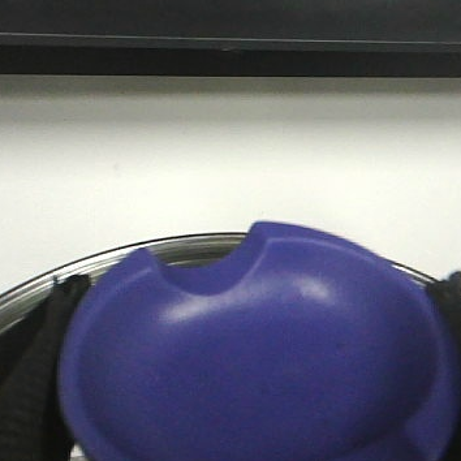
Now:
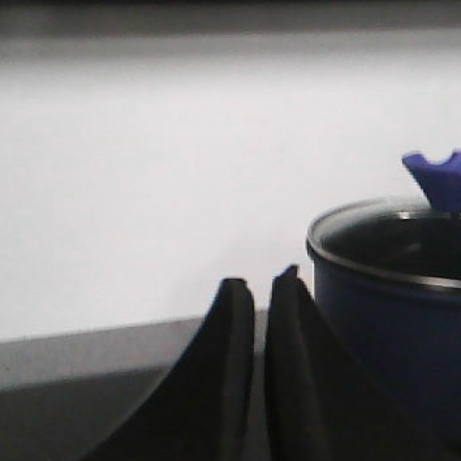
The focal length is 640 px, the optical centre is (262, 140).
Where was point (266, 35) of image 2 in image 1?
[279, 95]
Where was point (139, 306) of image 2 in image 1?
hidden
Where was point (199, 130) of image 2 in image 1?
[180, 214]
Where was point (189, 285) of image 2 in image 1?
hidden
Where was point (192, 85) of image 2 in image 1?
[174, 156]
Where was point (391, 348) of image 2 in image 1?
out of view
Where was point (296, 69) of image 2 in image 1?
[314, 140]
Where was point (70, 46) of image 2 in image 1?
[8, 101]
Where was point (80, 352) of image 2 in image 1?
out of view
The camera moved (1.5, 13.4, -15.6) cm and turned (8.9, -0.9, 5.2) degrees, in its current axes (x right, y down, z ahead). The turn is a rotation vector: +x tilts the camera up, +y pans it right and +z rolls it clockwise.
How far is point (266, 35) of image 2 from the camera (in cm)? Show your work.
In image 1: (279, 95)
Lens distortion: small
Corrected for the turn = (279, 95) rotated by (-8.9, 0.9, -5.2) degrees = (289, 193)
Parallax in y = 193 - 35 = 158 px
Pixels from centre = 193 - 140 = 53 px
Depth = (focal length · move down - pixels from centre · move ahead) / parallax = (640 · 13.4 - 53 · (-15.6)) / 158 = (8576 - (-826.8)) / 158 = 9402.8 / 158 = 59.5 cm
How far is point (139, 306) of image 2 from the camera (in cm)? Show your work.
In image 1: hidden, so can't triangulate
Depth by eye ≈ 60.0 cm
